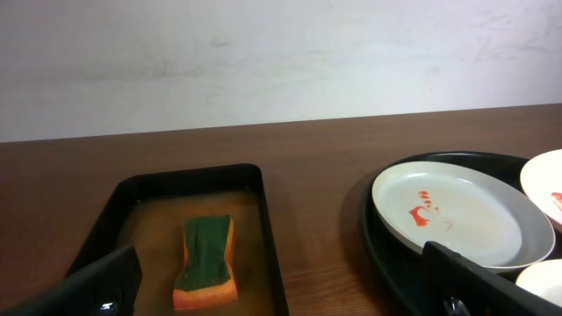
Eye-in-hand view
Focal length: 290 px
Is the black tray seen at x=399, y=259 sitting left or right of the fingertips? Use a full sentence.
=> Aligning the TCP with the black tray seen at x=399, y=259 requires a shift to the right.
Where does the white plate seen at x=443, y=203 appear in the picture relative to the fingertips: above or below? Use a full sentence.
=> In the picture, the white plate seen at x=443, y=203 is above the fingertips.
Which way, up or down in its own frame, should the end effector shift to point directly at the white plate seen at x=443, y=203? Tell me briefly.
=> It's down in the gripper's frame.
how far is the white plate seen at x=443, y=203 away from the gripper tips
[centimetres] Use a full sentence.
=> The Euclidean distance from the gripper fingertips to the white plate seen at x=443, y=203 is 35cm.
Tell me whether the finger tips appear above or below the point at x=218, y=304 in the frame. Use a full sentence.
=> The finger tips appear above the point at x=218, y=304 in the frame.
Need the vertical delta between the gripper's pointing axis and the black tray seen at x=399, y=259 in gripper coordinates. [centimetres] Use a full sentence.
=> Looking through the wrist camera, the vertical separation between the gripper's forward line and the black tray seen at x=399, y=259 is 15cm down.
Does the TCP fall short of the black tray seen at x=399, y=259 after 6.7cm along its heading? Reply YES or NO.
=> YES
